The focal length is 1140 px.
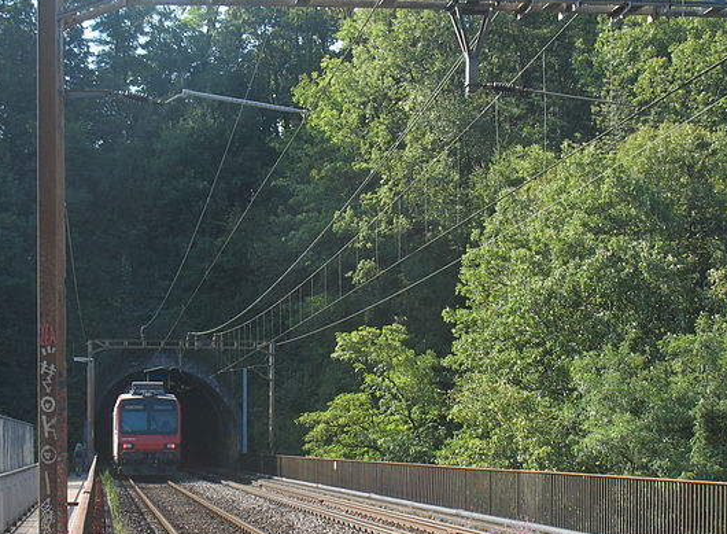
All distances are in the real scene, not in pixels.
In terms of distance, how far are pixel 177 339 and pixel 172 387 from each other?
15.8 meters

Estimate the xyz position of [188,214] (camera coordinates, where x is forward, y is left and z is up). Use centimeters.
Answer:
(6911, 1046, 311)

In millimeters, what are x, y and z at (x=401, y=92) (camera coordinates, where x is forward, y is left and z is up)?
(54315, -1793, 8217)

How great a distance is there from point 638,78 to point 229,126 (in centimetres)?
3374

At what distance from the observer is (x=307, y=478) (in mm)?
40448

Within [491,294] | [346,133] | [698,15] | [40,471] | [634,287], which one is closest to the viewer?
[40,471]

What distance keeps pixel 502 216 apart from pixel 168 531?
671 inches

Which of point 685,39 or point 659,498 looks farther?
point 685,39

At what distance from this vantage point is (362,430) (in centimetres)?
4424

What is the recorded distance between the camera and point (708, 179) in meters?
30.8

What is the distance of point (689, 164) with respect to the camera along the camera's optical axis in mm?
31118

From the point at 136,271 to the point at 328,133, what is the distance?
15213 mm

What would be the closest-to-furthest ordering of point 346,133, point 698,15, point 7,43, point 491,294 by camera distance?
point 698,15 < point 491,294 < point 346,133 < point 7,43

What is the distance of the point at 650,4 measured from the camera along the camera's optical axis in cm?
1520

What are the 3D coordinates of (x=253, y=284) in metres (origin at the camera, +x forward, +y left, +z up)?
(64.31, 6.18, -1.01)

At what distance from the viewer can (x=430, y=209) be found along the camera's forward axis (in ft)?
162

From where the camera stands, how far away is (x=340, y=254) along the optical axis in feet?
183

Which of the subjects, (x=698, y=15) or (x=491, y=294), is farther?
(x=491, y=294)

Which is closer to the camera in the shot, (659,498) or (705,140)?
(659,498)

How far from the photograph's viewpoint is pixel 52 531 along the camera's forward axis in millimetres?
12664

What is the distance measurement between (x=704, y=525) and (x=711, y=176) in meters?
16.4

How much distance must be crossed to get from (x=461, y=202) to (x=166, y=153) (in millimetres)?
26391

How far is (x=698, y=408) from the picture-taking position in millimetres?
24679
